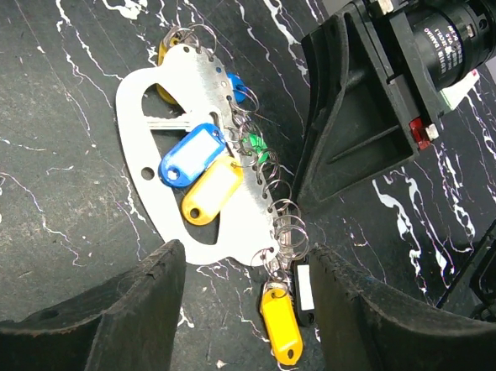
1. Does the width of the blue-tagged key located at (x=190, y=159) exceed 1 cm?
Yes.
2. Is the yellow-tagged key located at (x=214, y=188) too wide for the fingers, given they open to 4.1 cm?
No.
